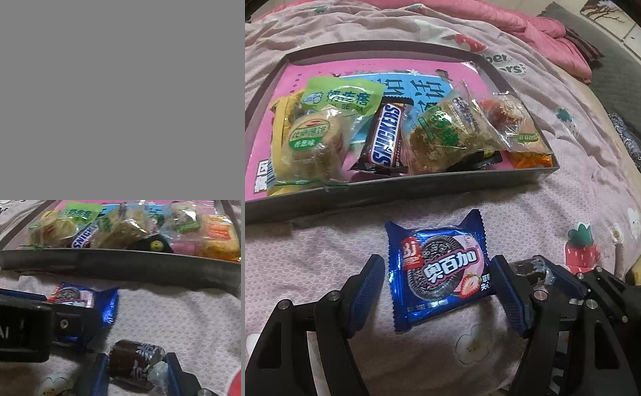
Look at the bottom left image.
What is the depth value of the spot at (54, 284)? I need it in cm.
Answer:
Around 19.1 cm.
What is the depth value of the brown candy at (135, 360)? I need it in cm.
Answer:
That's 10.2 cm.
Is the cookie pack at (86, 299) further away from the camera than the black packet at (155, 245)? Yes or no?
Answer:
No
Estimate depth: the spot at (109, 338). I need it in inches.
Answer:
It's roughly 5.5 in from the lens.
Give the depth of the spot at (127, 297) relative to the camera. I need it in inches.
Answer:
6.4 in or so.
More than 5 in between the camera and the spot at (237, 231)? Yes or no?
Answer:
Yes
